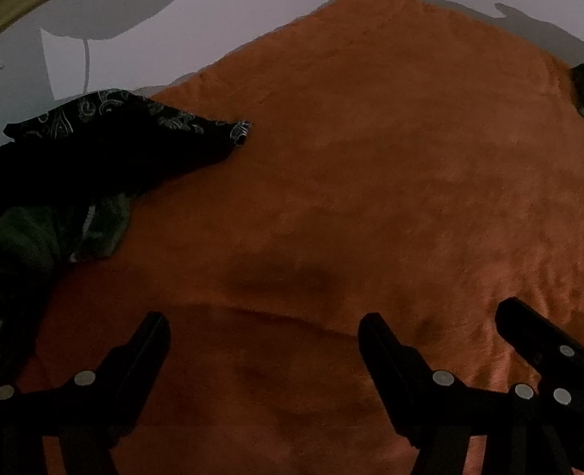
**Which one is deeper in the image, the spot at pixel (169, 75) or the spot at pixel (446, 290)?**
The spot at pixel (169, 75).

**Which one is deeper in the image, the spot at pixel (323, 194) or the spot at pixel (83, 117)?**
The spot at pixel (83, 117).

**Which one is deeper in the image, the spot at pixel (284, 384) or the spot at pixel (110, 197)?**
The spot at pixel (110, 197).

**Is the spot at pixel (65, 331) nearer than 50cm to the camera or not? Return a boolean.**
True

